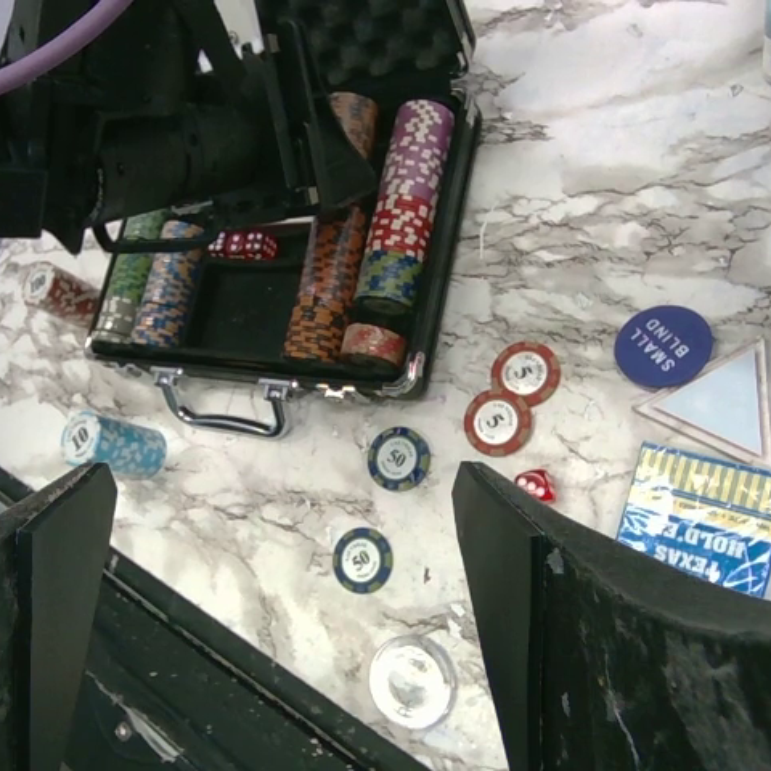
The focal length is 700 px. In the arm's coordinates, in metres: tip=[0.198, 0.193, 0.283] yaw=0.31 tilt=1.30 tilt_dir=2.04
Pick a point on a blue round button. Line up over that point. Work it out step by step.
Blue round button: at (664, 346)
Where the gripper would land: (566, 588)
Offset right in the picture ≈ 0.069 m
Offset up in the picture ≈ 0.118 m
Picture right, in the arm's axes = (cos(yaw), sin(yaw)) = (cos(0.31), sin(0.31)) = (0.952, 0.305)
Picture up, in the arm's axes = (-sin(yaw), cos(yaw)) = (-0.305, 0.952)
Move = offset right * picture right + offset up * picture up = 0.069 * (0.952, 0.305) + 0.118 * (-0.305, 0.952) = (0.030, 0.133) m
Goal = tip + move = (0.198, 0.193) + (0.030, 0.133) = (0.228, 0.326) m
Length of the move = sqrt(0.030^2 + 0.133^2) = 0.136 m
Lined up already (within 0.02 m)? 0.136 >= 0.02, so no
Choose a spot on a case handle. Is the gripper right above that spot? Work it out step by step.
Case handle: at (228, 424)
Where the gripper would land: (566, 588)
Offset right in the picture ≈ -0.216 m
Offset up in the picture ≈ 0.127 m
Picture right, in the arm's axes = (cos(yaw), sin(yaw)) = (cos(0.31), sin(0.31)) = (0.952, 0.305)
Picture up, in the arm's axes = (-sin(yaw), cos(yaw)) = (-0.305, 0.952)
Move = offset right * picture right + offset up * picture up = -0.216 * (0.952, 0.305) + 0.127 * (-0.305, 0.952) = (-0.244, 0.055) m
Goal = tip + move = (0.198, 0.193) + (-0.244, 0.055) = (-0.046, 0.248) m
Length of the move = sqrt((-0.244)^2 + 0.055^2) = 0.250 m
Lined up (within 0.02 m)? 0.250 >= 0.02, so no
